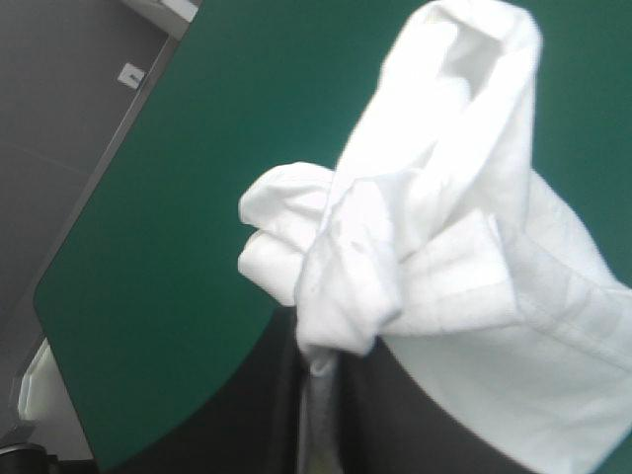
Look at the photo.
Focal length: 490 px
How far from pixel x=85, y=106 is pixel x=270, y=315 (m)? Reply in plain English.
It comes to 0.955 m.
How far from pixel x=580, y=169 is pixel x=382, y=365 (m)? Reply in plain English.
It comes to 0.282 m.
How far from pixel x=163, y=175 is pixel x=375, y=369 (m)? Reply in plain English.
It comes to 0.558 m.
